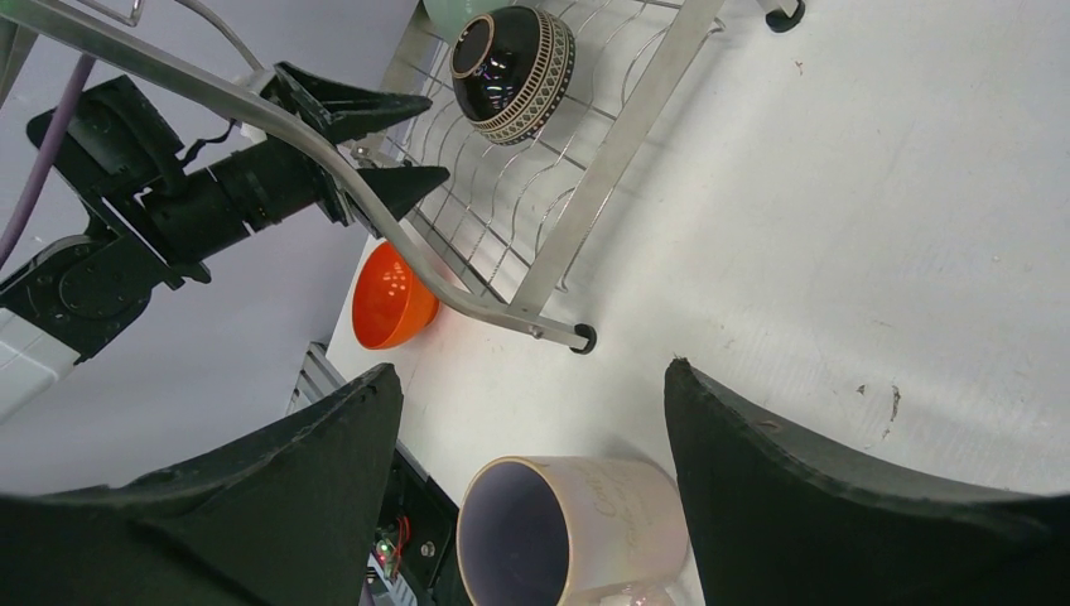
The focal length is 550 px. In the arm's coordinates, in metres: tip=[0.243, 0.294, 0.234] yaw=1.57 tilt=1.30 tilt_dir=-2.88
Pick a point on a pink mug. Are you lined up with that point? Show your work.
Pink mug: at (569, 523)
Spot straight below the gripper: (812, 428)
Gap right in the picture ≈ -0.078 m
Gap up in the picture ≈ -0.047 m
Picture right, in the arm's axes = (cos(yaw), sin(yaw)) = (cos(1.57), sin(1.57)) = (0.001, 1.000)
Picture up, in the arm's axes = (-sin(yaw), cos(yaw)) = (-1.000, 0.001)
Move = gap right × picture right + gap up × picture up = -0.078 × (0.001, 1.000) + (-0.047) × (-1.000, 0.001) = (0.047, -0.078) m
New position = tip + move = (0.243, 0.294) + (0.047, -0.078) = (0.290, 0.216) m
Length of the move = √(0.047² + (-0.078)²) = 0.091 m
Lined up (within 0.02 m)? 0.091 ≥ 0.02, so no
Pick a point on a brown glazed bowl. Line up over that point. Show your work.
Brown glazed bowl: at (514, 49)
Spot straight below the gripper: (812, 428)
Gap right in the picture ≈ -0.134 m
Gap up in the picture ≈ 0.279 m
Picture right, in the arm's axes = (cos(yaw), sin(yaw)) = (cos(1.57), sin(1.57)) = (0.001, 1.000)
Picture up, in the arm's axes = (-sin(yaw), cos(yaw)) = (-1.000, 0.001)
Move = gap right × picture right + gap up × picture up = -0.134 × (0.001, 1.000) + 0.279 × (-1.000, 0.001) = (-0.279, -0.134) m
New position = tip + move = (0.243, 0.294) + (-0.279, -0.134) = (-0.036, 0.160) m
Length of the move = √((-0.279)² + (-0.134)²) = 0.310 m
Lined up already (within 0.02 m)? 0.310 ≥ 0.02, so no
